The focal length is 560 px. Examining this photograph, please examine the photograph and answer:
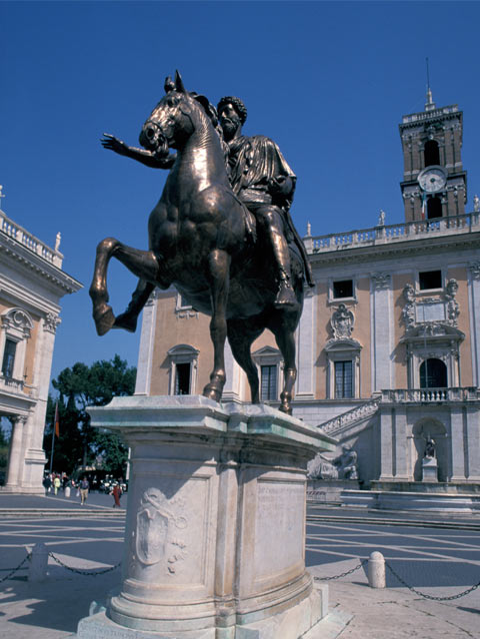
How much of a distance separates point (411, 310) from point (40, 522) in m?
23.7

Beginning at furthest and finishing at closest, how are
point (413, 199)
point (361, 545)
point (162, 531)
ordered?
point (413, 199)
point (361, 545)
point (162, 531)

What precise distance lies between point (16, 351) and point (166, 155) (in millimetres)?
29469

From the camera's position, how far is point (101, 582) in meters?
6.91

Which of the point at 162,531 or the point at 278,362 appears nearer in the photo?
the point at 162,531

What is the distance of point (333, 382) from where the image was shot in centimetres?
3372

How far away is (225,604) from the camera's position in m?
3.86

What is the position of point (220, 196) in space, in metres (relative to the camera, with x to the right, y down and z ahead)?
(-0.16, -1.03, 4.67)

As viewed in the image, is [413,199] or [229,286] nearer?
[229,286]

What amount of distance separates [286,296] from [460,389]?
987 inches

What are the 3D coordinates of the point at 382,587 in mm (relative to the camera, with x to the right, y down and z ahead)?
(1873, 3530, 7387)

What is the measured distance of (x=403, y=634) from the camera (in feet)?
16.1

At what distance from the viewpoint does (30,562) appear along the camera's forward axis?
7.07 metres

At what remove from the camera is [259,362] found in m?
35.1

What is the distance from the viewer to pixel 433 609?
20.1ft

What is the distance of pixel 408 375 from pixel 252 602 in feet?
97.9

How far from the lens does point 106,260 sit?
14.2 ft

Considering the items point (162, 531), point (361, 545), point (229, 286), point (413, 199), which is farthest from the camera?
point (413, 199)

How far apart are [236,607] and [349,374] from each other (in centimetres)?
3055

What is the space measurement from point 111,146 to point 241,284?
1.68 metres

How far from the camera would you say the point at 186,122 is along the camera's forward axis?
4.81 metres

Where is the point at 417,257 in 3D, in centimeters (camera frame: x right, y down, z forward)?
(1066, -375, 3375)

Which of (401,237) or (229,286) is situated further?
(401,237)
